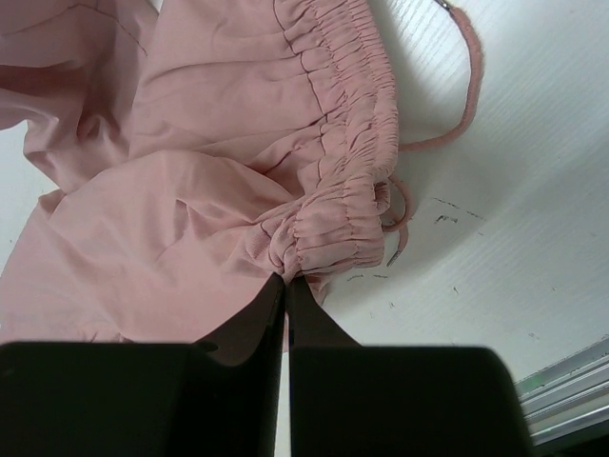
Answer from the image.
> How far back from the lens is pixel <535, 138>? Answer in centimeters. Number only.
21.0
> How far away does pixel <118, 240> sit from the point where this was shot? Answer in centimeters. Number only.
31.7
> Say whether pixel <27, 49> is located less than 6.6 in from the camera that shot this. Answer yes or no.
No.
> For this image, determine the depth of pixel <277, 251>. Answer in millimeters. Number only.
139
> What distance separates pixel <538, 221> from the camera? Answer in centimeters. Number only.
22.7
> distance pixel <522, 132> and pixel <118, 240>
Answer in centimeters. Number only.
31.0
